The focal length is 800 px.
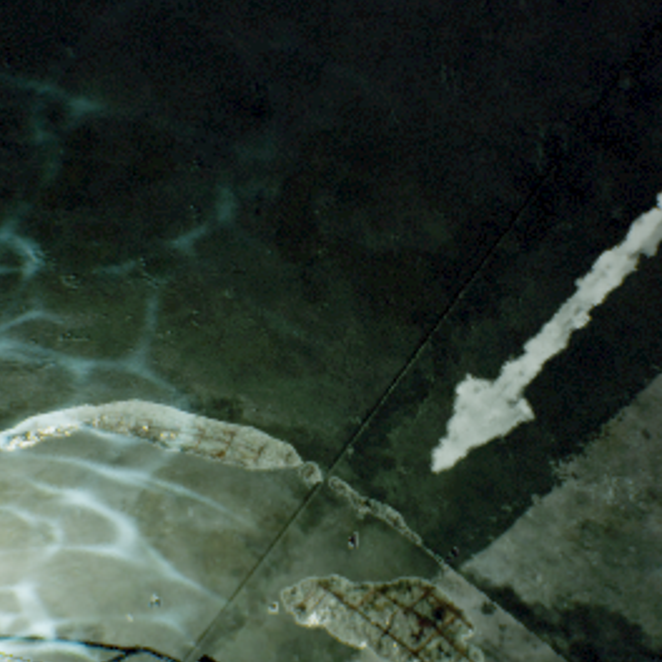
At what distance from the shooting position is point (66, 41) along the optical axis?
8.58 ft

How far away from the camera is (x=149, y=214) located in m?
3.34

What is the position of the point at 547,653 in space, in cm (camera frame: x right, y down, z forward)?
(129, 191, 466)

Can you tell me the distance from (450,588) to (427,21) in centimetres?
333

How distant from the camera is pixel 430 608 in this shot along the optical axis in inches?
196

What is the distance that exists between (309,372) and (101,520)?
192cm

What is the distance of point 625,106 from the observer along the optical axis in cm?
288

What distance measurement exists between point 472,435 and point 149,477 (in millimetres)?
2033

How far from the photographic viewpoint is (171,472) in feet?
16.1

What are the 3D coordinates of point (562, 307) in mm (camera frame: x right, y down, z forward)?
(1026, -103, 3462)

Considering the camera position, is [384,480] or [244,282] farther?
[384,480]

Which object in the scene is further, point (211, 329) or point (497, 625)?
point (497, 625)

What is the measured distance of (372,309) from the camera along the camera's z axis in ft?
12.6

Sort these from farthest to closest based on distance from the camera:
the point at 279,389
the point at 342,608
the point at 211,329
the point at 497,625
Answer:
the point at 342,608 > the point at 497,625 > the point at 279,389 > the point at 211,329

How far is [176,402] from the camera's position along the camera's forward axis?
14.5ft

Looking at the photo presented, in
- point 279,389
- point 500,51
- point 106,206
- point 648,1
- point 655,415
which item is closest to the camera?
point 648,1

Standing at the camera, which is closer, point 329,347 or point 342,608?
point 329,347

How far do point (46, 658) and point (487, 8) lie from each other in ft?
17.6

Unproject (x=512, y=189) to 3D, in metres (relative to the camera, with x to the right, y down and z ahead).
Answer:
(0.75, -0.58, 3.24)

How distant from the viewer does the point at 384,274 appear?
367 cm

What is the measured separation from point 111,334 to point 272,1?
1.82 m

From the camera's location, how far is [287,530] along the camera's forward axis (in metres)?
5.16

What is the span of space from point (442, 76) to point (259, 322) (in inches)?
60.8
